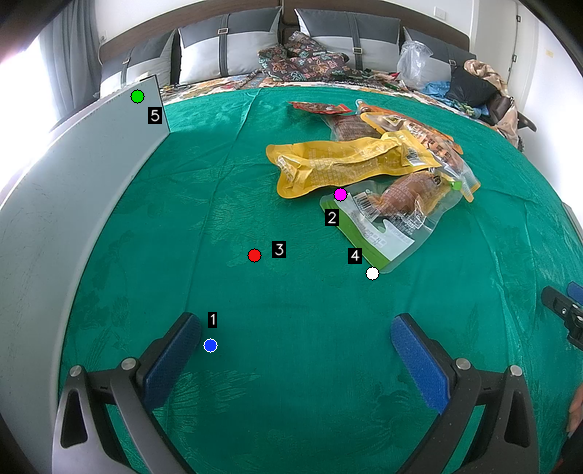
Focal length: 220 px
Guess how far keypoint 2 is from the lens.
about 6.3 inches
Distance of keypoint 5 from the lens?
about 6.7 inches
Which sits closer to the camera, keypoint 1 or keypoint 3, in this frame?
keypoint 1
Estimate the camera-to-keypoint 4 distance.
about 5.1 inches
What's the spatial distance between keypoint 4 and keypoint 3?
about 2.9 inches
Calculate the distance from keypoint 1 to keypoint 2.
about 5.2 inches
